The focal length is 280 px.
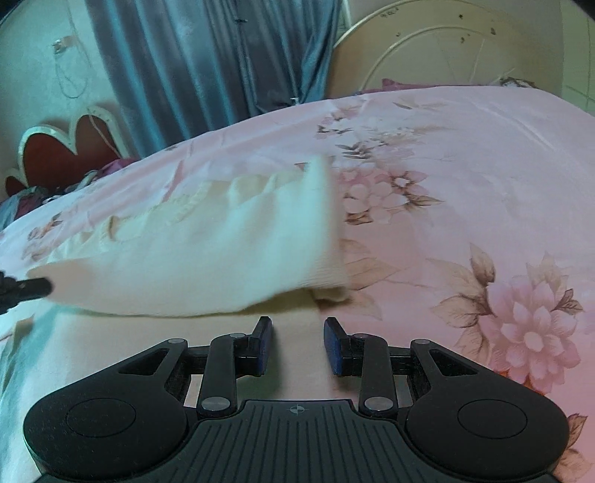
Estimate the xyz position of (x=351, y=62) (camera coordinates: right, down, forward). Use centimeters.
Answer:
(28.6, -104.1, 119.8)

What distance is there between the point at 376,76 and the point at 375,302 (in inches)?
61.15

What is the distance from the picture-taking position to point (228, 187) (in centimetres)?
29.7

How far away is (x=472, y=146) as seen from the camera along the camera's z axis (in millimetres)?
272

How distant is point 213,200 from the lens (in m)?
0.282

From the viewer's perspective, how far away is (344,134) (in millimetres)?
347

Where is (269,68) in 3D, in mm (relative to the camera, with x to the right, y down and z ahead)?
(-147, -984, 1196)

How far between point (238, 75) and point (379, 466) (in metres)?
1.545

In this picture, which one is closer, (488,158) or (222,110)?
(488,158)

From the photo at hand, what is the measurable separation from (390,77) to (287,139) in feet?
4.409

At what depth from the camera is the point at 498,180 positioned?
22.1cm

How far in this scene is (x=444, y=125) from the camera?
0.319 meters

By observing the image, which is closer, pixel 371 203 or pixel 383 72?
pixel 371 203

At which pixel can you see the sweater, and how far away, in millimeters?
(223, 256), 216 millimeters

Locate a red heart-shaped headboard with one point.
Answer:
(63, 152)

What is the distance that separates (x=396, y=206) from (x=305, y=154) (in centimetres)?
14.9

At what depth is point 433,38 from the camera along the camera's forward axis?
1061 mm

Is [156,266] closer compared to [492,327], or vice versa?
[492,327]

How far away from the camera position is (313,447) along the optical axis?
0.044m
